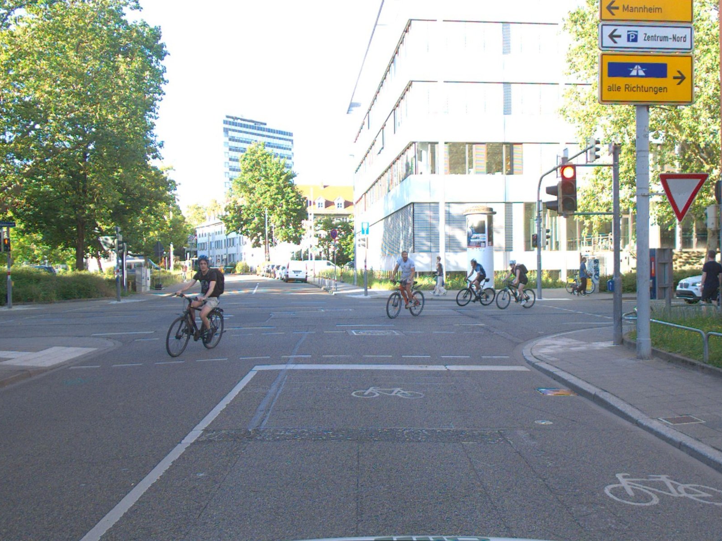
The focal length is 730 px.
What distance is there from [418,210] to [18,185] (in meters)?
23.2

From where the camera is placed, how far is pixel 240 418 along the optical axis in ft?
24.7

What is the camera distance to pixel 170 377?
35.5 feet

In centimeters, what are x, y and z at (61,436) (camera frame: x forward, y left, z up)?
(723, 290, -154)

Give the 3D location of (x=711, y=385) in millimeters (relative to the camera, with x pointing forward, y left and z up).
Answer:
(8759, -4300, -1349)

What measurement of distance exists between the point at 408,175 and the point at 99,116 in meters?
21.7

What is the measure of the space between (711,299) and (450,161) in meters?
38.0

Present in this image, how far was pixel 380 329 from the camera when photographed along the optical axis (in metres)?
17.3

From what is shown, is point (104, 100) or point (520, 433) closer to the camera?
point (520, 433)

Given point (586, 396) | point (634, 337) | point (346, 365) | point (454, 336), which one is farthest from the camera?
point (454, 336)

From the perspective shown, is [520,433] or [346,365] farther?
[346,365]

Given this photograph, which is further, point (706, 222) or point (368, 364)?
point (706, 222)

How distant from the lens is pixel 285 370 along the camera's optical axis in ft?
35.7

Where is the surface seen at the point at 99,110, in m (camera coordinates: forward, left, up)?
(32.40, 11.42, 6.68)

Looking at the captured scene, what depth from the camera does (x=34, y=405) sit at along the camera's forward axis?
9185 millimetres

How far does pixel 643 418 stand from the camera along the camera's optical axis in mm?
7519

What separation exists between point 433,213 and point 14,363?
36.2 m

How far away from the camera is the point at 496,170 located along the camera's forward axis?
52.0 m

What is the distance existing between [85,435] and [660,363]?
25.7 feet

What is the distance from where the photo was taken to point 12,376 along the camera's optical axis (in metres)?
11.1

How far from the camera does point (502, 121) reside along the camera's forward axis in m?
47.4

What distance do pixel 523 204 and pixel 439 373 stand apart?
38535 millimetres

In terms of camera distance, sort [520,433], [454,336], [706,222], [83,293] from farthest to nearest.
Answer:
1. [83,293]
2. [706,222]
3. [454,336]
4. [520,433]
